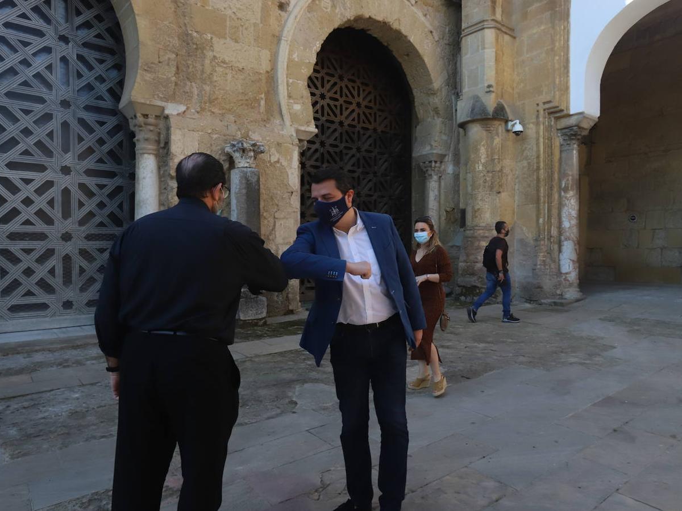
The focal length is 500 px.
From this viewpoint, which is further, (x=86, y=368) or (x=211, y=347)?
(x=86, y=368)

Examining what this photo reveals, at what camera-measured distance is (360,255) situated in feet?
7.16

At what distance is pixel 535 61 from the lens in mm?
9029

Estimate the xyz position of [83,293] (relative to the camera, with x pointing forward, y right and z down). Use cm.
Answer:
(631, -333, 49)

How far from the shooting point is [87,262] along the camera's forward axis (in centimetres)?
633

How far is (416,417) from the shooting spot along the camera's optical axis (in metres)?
3.35

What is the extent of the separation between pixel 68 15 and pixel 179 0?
1.41 meters

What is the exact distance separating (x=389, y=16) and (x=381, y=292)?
25.2ft

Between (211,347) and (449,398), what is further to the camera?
(449,398)

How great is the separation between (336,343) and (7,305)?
5326mm

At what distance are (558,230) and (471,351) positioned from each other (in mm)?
4672

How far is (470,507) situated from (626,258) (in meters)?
12.1

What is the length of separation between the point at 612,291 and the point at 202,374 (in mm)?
10607

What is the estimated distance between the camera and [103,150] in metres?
6.39

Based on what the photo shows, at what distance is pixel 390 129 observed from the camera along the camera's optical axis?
32.4ft

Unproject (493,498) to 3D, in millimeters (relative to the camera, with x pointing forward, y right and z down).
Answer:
(2282, 692, 1110)

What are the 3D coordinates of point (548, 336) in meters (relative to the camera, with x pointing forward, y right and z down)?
(6.11, 2.51, 0.99)

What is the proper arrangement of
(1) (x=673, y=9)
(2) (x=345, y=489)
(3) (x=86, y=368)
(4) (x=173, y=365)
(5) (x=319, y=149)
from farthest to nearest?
1. (1) (x=673, y=9)
2. (5) (x=319, y=149)
3. (3) (x=86, y=368)
4. (2) (x=345, y=489)
5. (4) (x=173, y=365)

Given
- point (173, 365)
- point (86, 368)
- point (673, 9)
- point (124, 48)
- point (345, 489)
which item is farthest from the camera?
point (673, 9)

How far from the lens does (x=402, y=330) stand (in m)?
2.19

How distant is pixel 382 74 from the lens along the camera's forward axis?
9.67m

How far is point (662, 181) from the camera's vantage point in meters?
11.9

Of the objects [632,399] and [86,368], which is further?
[86,368]
